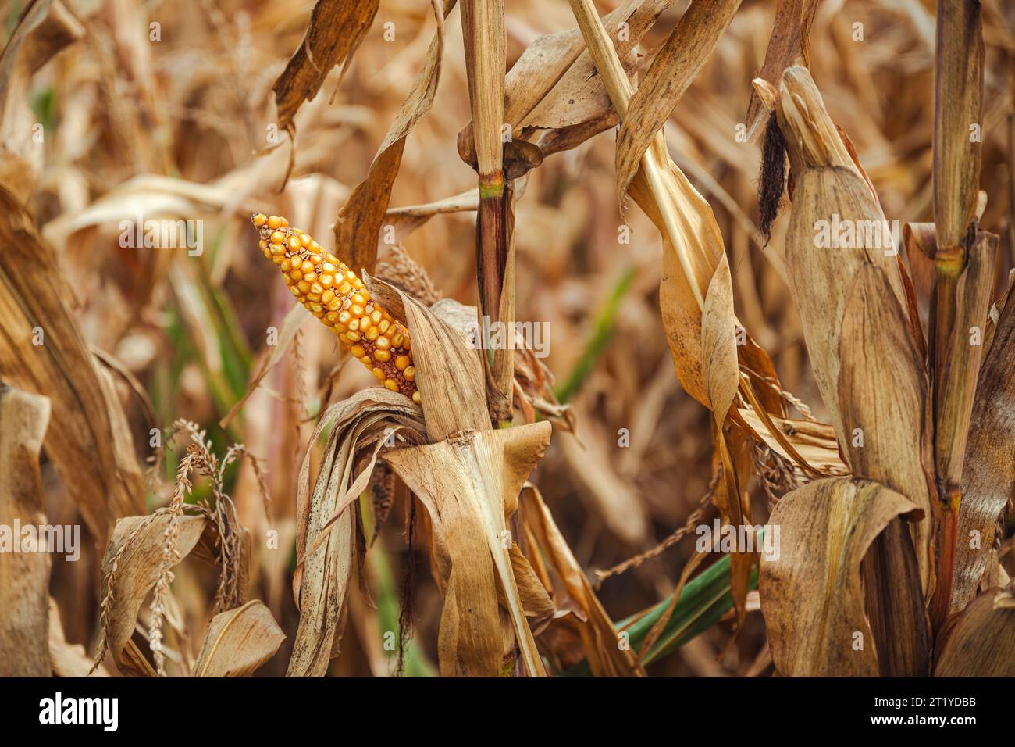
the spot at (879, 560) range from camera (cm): 63.6
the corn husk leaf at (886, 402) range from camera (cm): 60.9
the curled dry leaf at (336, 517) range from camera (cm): 60.0
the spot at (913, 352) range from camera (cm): 61.5
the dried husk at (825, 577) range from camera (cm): 60.8
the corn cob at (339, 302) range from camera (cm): 61.3
